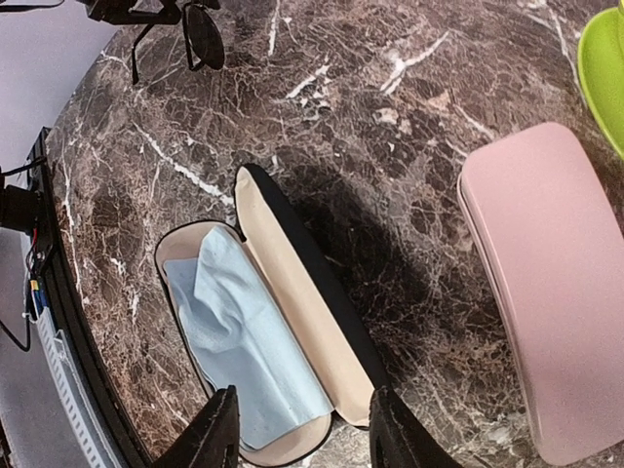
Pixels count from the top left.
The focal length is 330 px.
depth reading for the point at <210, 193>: 250 mm
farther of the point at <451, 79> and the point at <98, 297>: the point at <98, 297>
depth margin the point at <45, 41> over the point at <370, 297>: 190 mm
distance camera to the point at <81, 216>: 338 mm
